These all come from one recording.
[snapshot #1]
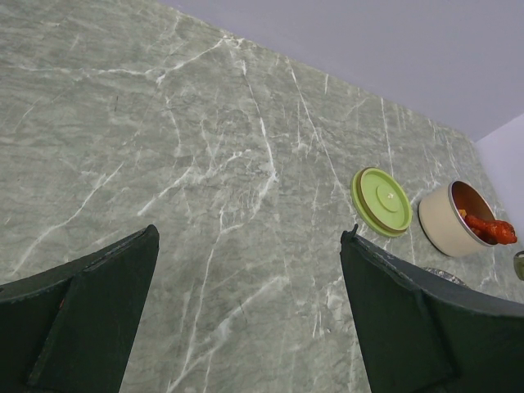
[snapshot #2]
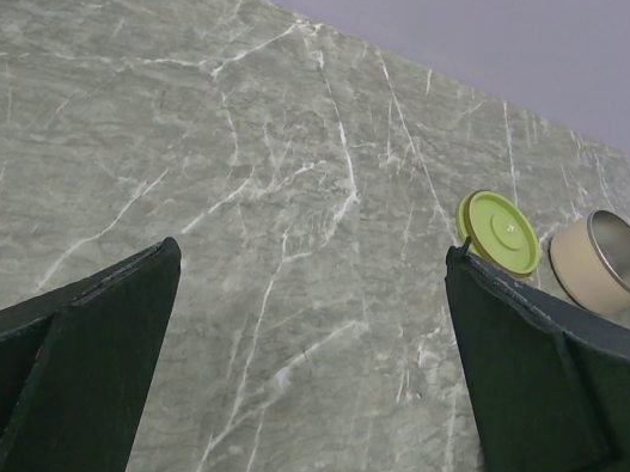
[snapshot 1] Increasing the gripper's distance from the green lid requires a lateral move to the left.
